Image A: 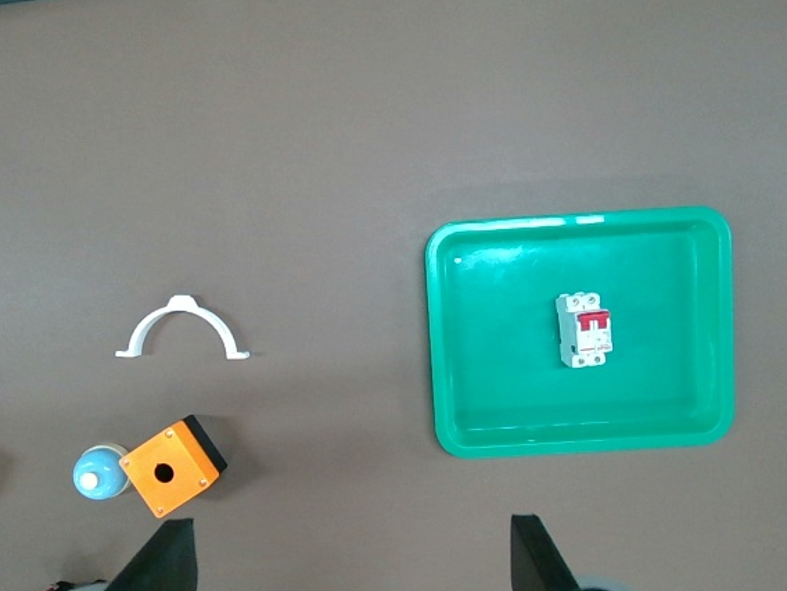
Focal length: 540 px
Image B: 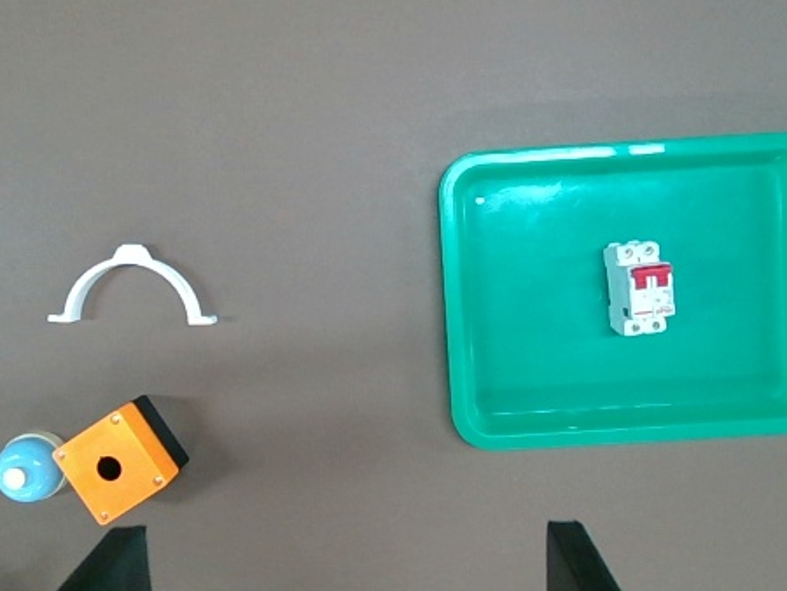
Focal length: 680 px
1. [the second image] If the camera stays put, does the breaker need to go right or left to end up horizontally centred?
left
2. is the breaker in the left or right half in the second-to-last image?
right
